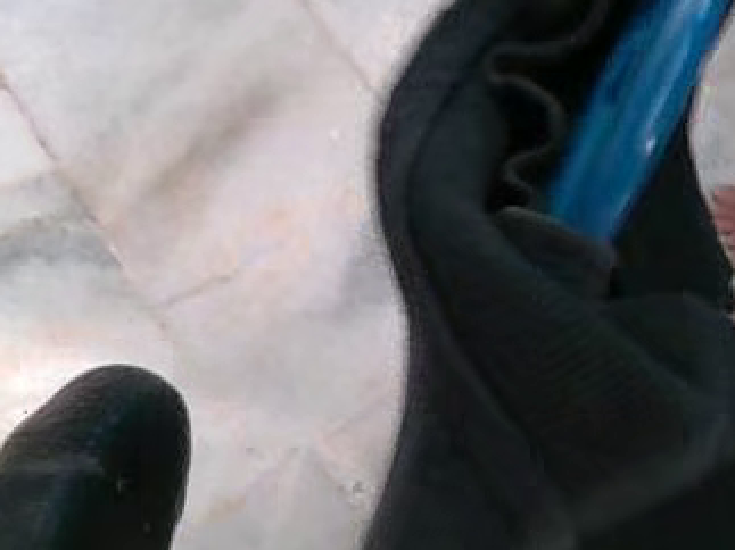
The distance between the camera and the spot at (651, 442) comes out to 104 mm.
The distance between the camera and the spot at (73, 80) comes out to 993 mm.
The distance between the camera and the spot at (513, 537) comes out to 115 mm.
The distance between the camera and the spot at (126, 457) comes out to 77 mm.
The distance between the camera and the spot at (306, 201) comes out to 950 mm.
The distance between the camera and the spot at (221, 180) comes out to 952 mm.
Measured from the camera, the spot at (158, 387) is 95 mm away.
